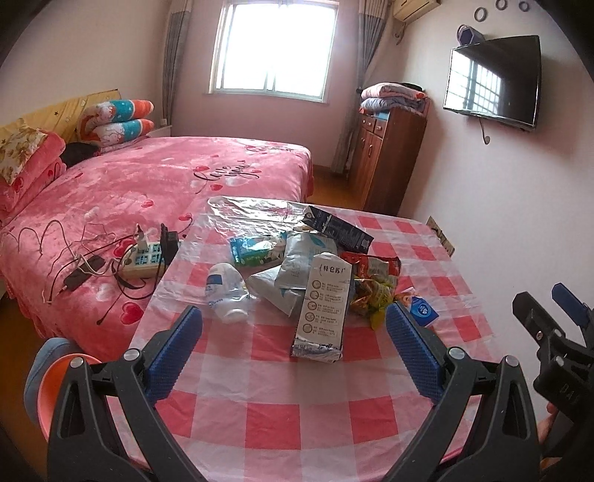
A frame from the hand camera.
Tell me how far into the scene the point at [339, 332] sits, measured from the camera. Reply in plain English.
The point at [339, 332] appears at a camera distance of 0.25 m.
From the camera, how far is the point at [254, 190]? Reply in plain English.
Relative to the camera, the point at [254, 190] sits at a depth of 0.82 m.
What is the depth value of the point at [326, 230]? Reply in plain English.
From the viewpoint of this photo, the point at [326, 230] is 0.39 m away.
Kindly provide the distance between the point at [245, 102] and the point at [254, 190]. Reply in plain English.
The distance separating the point at [245, 102] and the point at [254, 190] is roughly 2.11 m.
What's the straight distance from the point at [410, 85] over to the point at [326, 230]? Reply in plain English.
The distance of the point at [410, 85] from the point at [326, 230] is about 1.73 m.
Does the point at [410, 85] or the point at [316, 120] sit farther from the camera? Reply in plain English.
In terms of distance to the camera, between the point at [410, 85] and the point at [316, 120] the larger belongs to the point at [316, 120].
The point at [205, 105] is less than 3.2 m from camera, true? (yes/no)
Yes.
